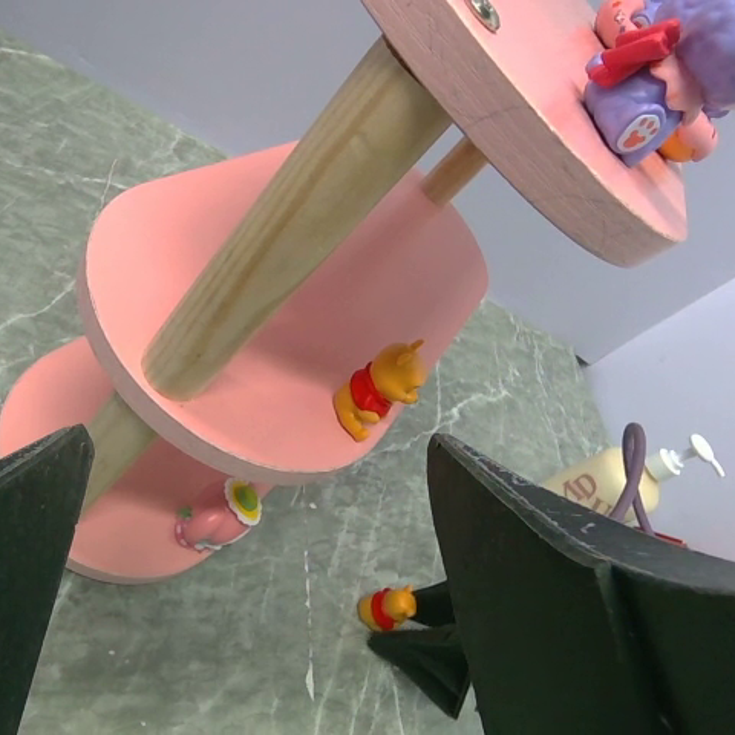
Test: the wooden post at (x=382, y=121) width greater than 5.4 centimetres? No.
Between the orange figurine at (x=392, y=378) and the wooden post at (x=382, y=121), which is nearer the lens? The wooden post.
